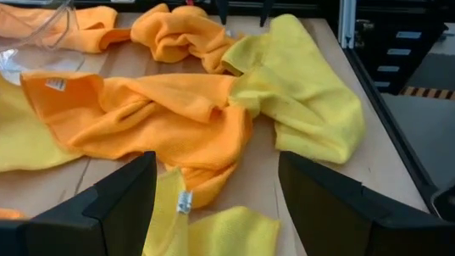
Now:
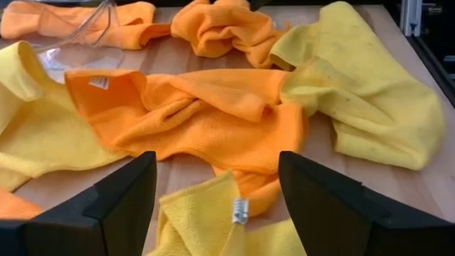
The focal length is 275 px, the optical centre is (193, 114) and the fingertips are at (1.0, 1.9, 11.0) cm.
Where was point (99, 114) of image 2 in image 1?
[55, 115]
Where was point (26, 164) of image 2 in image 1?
out of view
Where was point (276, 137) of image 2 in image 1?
[223, 136]
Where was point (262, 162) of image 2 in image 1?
[210, 159]
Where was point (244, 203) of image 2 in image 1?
[188, 195]
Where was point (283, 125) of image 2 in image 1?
[229, 125]
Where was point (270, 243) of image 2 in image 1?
[211, 231]
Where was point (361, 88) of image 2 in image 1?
[298, 93]
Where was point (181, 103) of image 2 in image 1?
[137, 105]
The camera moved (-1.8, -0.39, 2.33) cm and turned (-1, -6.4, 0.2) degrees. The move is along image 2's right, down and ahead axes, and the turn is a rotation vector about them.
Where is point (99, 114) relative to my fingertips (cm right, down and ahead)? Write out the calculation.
Match in image 1: (55, 115)
Lens distortion: small
Without the rotation = (55, 115) rotated by (1, 6.4, -0.2) degrees = (92, 111)
Shift in x = 92 - 99 = -7 px, too small to triangulate
Depth ≈ 33.7 cm
Right of the camera = (x - centre x) × depth / focal length = (99 - 193) × 33.7 / 275 = -11.5 cm
Down from the camera = (y - centre y) × depth / focal length = (114 - 114) × 33.7 / 275 = 0.0 cm
Offset = (right, down, depth) - fingertips = (-11.5, 0.0, 33.7) - (1.0, 1.9, 11.0) = (-12.5, -1.9, 22.7) cm
Between the fingers? no
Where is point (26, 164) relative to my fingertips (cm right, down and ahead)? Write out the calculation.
Match in image 1: out of view, so can't triangulate
Depth ≈ 27.9 cm
Right of the camera ≈ -17.1 cm
Down from the camera ≈ 5.1 cm
Offset = (right, down, depth) - fingertips = (-17.1, 5.1, 27.9) - (1.0, 1.9, 11.0) = (-18.1, 3.2, 16.9) cm
Between the fingers? no
